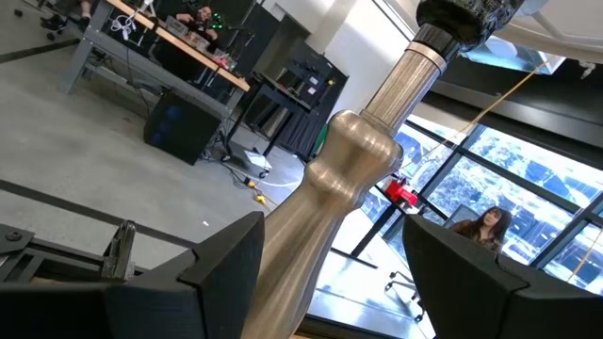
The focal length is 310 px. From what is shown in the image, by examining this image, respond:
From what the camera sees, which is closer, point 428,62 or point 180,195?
point 428,62

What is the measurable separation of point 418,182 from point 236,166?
248.4 centimetres

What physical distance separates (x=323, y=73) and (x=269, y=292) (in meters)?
3.44

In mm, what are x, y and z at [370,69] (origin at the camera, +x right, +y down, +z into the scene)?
(1015, -1578, 4647)

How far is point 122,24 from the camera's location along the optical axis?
2.25 metres

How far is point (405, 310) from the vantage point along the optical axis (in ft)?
9.29

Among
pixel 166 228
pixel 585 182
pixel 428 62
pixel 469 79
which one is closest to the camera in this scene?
pixel 428 62

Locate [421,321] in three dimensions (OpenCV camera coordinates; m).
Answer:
(1.072, 1.362, 2.765)

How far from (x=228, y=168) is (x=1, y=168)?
1791 mm

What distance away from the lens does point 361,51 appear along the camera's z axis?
176.60 inches

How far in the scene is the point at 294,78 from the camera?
126.02 inches

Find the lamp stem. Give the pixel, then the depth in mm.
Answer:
(349, 188), 139 mm

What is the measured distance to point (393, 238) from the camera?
356.2cm

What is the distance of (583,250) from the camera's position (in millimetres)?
2662

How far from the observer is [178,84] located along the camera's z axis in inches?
98.39

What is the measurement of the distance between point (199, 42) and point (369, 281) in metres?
2.67

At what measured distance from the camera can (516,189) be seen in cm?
331.9

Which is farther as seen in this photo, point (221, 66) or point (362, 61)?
point (362, 61)
